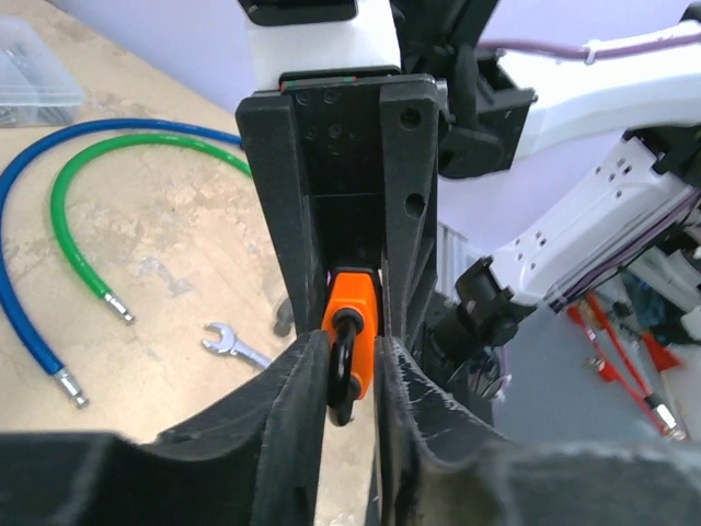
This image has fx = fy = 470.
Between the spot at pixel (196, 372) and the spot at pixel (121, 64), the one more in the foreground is the spot at pixel (196, 372).
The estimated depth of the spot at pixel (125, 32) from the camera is 29.3 in.
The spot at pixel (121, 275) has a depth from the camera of 18.1 in.
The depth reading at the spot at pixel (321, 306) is 7.5 in.
